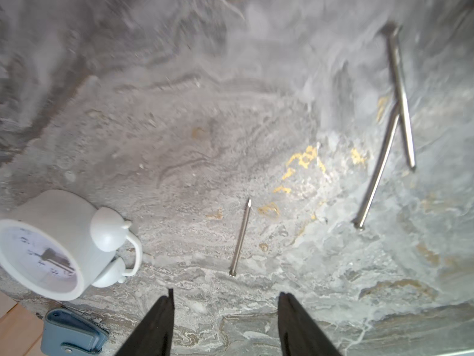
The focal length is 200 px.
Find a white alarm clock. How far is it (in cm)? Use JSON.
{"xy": [56, 241], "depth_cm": 14.7}
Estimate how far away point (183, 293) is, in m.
0.21
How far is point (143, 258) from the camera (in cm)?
20.0
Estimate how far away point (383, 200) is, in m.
0.13
